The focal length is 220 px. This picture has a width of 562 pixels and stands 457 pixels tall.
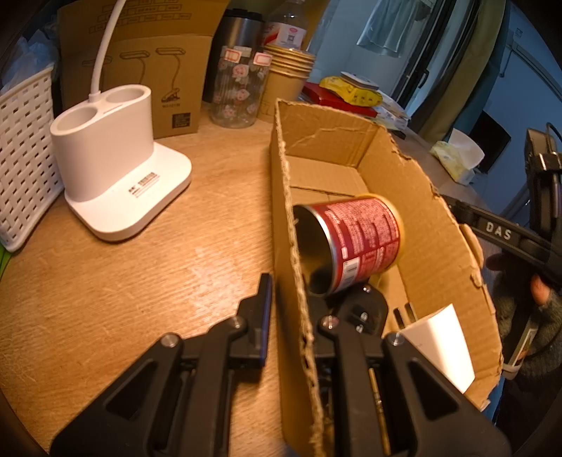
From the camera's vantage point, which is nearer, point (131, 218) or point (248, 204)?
point (131, 218)

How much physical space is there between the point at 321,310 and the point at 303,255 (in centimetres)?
3.3

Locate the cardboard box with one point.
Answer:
(285, 225)

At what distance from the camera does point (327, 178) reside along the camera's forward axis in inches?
8.73

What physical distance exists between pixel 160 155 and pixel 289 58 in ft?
0.635

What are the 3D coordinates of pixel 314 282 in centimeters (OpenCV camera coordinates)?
(1.8, 2.9, 10.8)

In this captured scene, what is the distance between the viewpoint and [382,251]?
10.9 centimetres

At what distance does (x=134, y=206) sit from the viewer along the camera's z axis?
12.7 cm

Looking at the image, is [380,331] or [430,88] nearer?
[380,331]

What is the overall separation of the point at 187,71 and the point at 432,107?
1230 millimetres

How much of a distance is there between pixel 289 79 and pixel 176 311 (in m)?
0.282

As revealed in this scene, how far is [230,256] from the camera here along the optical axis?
0.141 metres

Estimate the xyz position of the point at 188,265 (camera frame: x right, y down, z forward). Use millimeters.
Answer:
(-59, 25, 128)

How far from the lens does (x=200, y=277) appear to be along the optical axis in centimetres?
12.5

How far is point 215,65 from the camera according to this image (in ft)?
0.786

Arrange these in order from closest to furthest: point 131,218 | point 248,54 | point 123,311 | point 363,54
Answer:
point 123,311 < point 131,218 < point 248,54 < point 363,54

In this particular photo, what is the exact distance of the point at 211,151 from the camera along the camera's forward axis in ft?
0.689

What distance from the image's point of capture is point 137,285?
10.8 centimetres
